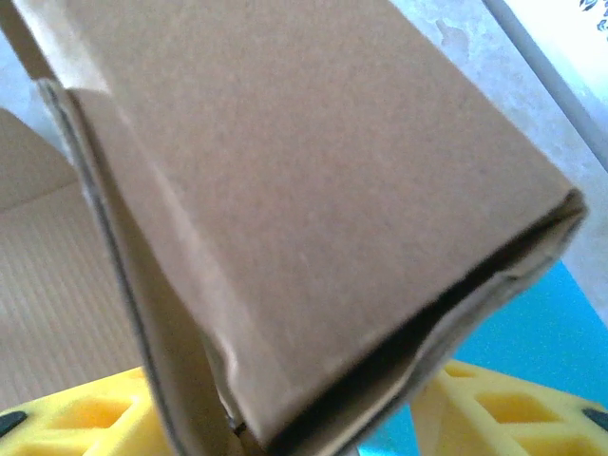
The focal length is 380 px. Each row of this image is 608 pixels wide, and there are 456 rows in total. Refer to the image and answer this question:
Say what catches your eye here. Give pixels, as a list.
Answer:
- doubled cardboard wall (313, 190)

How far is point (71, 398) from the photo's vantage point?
6.8cm

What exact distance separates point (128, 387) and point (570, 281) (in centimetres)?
21.5

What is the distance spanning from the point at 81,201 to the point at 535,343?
236 millimetres

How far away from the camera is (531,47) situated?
33.0cm

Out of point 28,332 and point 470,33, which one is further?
point 470,33

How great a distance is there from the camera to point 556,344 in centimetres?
17.7

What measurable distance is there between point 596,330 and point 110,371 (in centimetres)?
23.1

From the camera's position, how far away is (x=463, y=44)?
307 millimetres

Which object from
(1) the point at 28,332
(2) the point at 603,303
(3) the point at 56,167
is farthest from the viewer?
(2) the point at 603,303

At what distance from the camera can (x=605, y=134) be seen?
29.6cm

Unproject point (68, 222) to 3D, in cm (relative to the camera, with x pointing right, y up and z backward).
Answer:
(-11.9, 0.5, -18.7)

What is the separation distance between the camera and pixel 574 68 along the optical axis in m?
0.31

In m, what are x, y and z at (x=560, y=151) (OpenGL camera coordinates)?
(0.191, 0.060, -0.276)

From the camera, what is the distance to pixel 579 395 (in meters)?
0.17

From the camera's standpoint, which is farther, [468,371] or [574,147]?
[574,147]

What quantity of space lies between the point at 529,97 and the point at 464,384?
0.985ft

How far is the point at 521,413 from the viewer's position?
7.1 centimetres
